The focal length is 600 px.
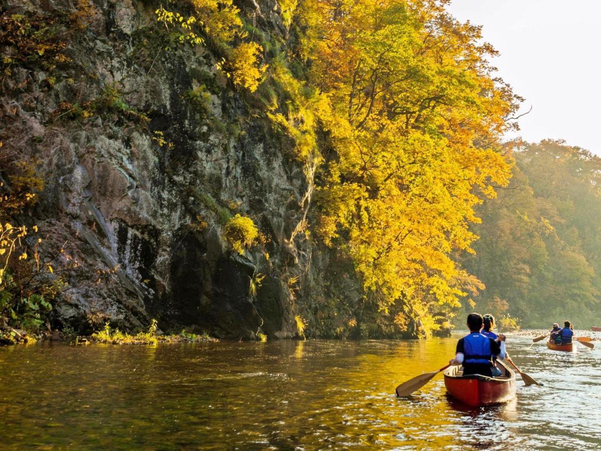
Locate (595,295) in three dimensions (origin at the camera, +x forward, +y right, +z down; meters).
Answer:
(79.12, 39.07, 9.26)

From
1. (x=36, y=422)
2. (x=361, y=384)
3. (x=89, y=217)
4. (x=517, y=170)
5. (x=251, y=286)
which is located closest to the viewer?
(x=36, y=422)

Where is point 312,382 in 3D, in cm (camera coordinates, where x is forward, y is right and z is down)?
(1220, 24, 320)

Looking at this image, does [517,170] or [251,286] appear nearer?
[251,286]

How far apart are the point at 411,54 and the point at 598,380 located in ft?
64.5

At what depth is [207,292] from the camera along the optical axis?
21.6 meters

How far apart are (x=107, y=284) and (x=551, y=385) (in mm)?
12957

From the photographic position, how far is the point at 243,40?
26.8 metres

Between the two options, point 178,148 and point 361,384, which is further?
point 178,148

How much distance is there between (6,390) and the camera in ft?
29.8

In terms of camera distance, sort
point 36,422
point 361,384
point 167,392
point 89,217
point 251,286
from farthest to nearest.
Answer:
1. point 251,286
2. point 89,217
3. point 361,384
4. point 167,392
5. point 36,422

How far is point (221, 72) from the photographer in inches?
958

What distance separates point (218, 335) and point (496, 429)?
14664 millimetres

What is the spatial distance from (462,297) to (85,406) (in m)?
58.4

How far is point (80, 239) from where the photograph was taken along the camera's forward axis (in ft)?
60.4

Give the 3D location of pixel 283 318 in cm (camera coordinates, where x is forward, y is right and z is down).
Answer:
(2455, -71, 382)

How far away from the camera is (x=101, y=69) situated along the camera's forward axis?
826 inches

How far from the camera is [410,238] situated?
32.6 meters

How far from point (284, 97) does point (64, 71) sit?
10755 millimetres

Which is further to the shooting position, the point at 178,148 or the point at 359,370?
the point at 178,148

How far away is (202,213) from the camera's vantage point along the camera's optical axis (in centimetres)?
2195

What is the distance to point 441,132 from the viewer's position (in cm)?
3647

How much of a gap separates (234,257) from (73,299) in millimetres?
6330
